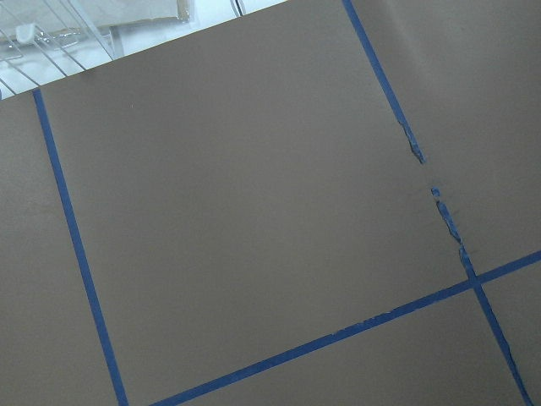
From where the picture was taken, the point at (438, 327) is about 43 cm away.
The range from the camera to the point at (388, 321) is 43 cm.
As the crow flies, the point at (34, 75) to the point at (438, 327) is 65 cm.
